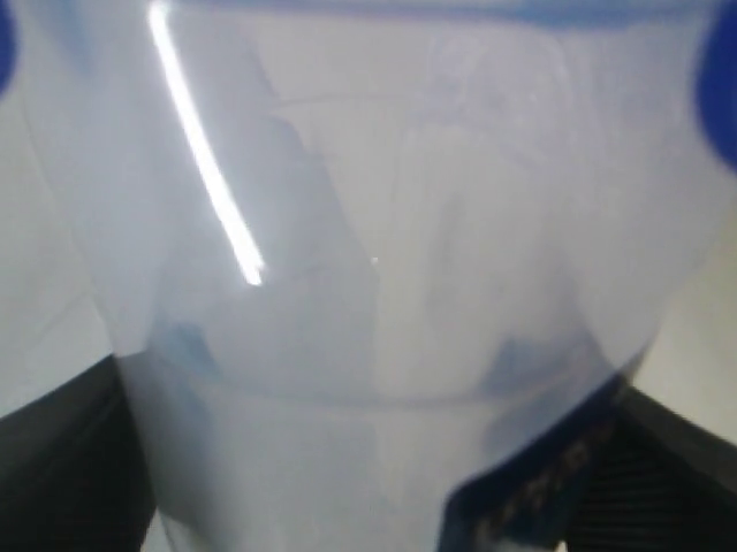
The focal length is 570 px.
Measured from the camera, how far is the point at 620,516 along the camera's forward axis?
86mm

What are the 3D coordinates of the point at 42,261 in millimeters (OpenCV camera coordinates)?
(-212, 8, 374)

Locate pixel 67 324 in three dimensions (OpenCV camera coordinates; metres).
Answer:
(-0.197, 0.049, 0.376)

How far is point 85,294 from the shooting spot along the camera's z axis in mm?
381

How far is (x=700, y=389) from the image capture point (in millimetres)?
204

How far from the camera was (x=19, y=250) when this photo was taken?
0.371 metres

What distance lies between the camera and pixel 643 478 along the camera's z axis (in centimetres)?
8.1

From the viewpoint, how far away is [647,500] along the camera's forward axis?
0.080 m

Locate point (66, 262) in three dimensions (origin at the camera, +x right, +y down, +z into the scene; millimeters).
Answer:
(-198, 9, 378)

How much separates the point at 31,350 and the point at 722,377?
381mm

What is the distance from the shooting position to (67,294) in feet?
1.238

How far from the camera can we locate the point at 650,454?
0.080m

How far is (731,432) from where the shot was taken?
193 millimetres
